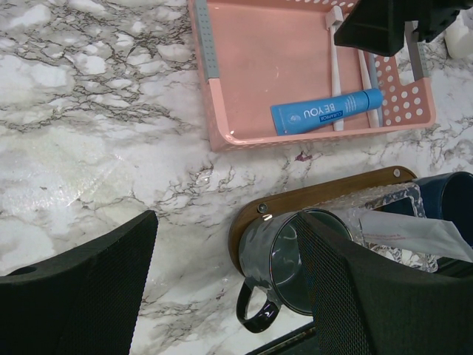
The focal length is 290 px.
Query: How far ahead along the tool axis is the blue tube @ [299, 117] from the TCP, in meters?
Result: 0.220 m
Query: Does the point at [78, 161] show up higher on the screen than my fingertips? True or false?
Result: true
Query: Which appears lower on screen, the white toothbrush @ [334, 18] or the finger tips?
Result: the finger tips
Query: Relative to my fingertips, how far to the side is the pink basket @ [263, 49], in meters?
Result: 0.040 m right
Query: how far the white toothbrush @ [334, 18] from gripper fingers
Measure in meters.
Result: 0.387 m
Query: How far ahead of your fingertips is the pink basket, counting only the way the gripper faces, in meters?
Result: 0.298 m
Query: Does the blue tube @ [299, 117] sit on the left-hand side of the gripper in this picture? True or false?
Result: false
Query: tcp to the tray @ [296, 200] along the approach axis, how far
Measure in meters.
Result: 0.125 m
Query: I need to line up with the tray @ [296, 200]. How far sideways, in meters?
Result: 0.076 m right
